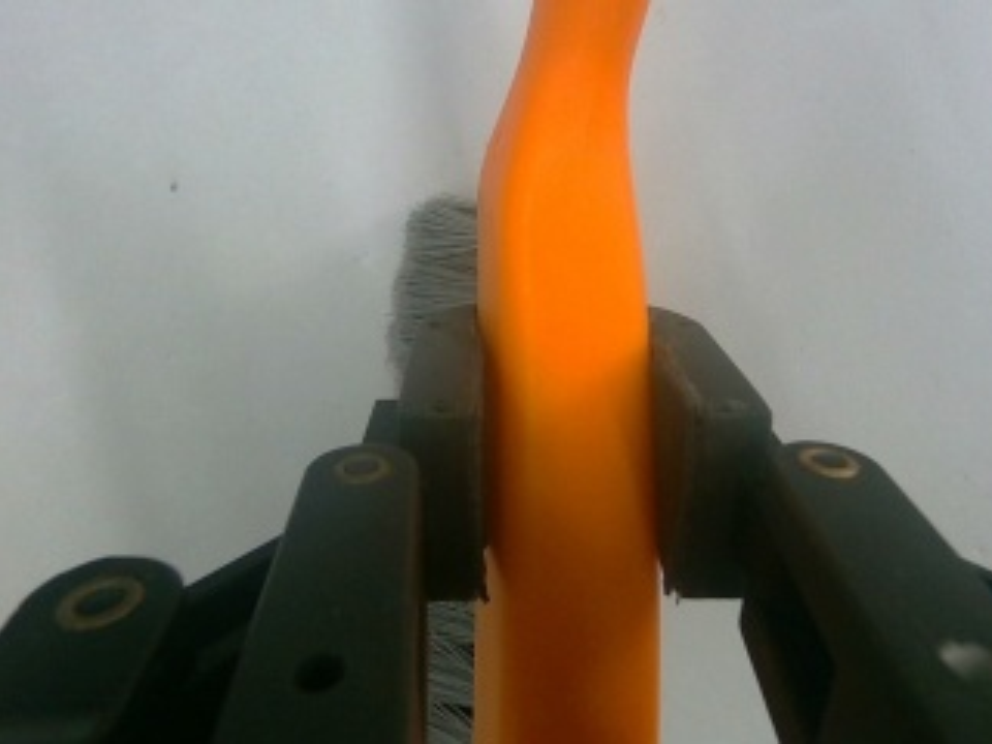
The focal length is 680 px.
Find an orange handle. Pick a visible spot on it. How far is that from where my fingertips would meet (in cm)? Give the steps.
Where the fingertips would meet: at (557, 411), depth ≈ 11.2 cm
Orange handle: at (565, 686), depth ≈ 8.3 cm
Forward = object depth - fingertip depth = 8.3 - 11.2 = -2.9 cm
Right of the fingertips ≈ -0.1 cm
Down from the fingertips ≈ 3.2 cm
Total distance = sqrt(forward^2 + right^2 + down^2) = sqrt((-2.9)^2 + (-0.1)^2 + 3.2^2) = 4.3 cm
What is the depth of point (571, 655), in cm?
8.3
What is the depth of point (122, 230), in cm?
15.3
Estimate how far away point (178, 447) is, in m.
0.148
